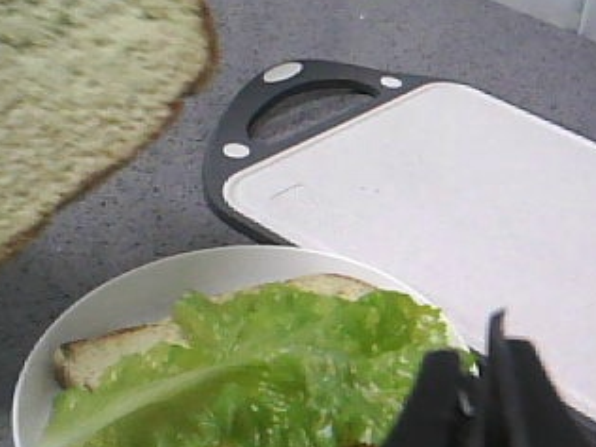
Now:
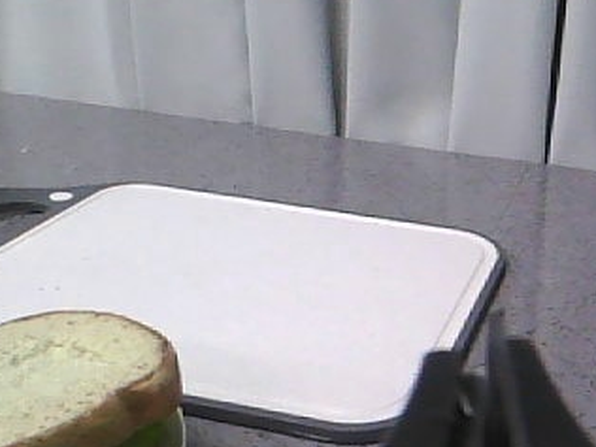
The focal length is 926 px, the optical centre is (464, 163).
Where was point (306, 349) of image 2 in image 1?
out of view
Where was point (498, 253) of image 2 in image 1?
out of view
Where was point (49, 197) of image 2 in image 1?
[381, 80]
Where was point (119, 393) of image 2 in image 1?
hidden
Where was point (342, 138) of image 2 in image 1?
out of view
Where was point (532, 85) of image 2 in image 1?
out of view
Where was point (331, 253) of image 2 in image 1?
out of view
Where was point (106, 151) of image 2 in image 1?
[435, 34]
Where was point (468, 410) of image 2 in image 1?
on the gripper
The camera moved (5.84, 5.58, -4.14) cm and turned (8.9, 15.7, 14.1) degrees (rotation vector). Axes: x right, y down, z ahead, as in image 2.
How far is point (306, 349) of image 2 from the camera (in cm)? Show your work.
Match in image 1: out of view, so can't triangulate
Depth by eye ≈ 49.8 cm
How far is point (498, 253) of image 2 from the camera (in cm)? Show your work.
Match in image 1: out of view, so can't triangulate
Depth by eye ≈ 62.2 cm
